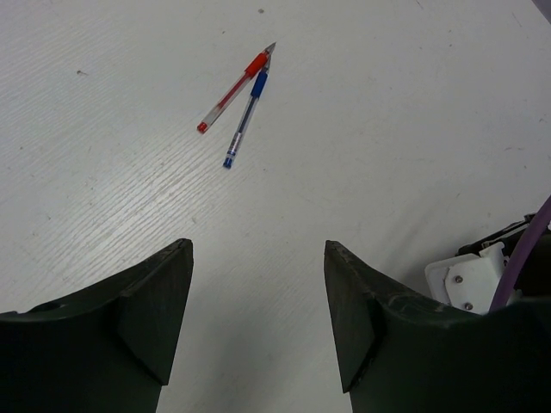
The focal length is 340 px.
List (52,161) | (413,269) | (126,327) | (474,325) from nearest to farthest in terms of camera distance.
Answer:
1. (474,325)
2. (126,327)
3. (52,161)
4. (413,269)

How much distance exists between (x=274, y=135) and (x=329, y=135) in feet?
0.21

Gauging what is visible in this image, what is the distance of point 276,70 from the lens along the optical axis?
0.38 meters

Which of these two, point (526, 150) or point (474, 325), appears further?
point (526, 150)

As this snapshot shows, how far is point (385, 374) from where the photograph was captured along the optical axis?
70 millimetres

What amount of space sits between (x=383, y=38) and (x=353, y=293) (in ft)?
1.41

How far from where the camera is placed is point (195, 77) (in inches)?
13.79

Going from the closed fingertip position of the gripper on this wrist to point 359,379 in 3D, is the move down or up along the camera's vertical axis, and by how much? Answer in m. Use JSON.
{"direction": "down", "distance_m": 0.029}

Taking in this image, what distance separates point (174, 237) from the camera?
0.32 metres

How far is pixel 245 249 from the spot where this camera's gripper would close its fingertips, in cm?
19.2

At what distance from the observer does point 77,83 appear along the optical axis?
1.043ft

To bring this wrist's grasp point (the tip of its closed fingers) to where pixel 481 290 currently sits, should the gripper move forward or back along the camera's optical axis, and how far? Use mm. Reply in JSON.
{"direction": "forward", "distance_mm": 87}

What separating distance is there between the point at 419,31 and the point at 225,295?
0.42 meters

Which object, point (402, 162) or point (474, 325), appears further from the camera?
point (402, 162)

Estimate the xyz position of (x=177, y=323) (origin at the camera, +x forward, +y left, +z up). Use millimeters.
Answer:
(125, 34, -42)

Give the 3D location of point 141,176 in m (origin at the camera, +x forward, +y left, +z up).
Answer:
(0.322, 0.122, 0.031)

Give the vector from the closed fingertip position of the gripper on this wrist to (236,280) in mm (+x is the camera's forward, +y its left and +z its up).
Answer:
(183, 27, -53)

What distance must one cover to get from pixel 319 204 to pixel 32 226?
27.3cm

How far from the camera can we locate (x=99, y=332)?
0.07 m

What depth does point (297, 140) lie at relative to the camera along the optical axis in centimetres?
37.2

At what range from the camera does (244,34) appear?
37.3cm

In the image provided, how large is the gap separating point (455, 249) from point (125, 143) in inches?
15.45

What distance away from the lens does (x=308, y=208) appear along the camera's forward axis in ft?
1.19

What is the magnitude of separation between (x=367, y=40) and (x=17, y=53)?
1.236 ft

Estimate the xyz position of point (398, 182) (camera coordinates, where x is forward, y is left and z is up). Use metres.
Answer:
(0.400, -0.153, 0.032)

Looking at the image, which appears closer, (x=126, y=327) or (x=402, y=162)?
(x=126, y=327)

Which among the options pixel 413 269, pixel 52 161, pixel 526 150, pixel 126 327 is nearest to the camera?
pixel 126 327
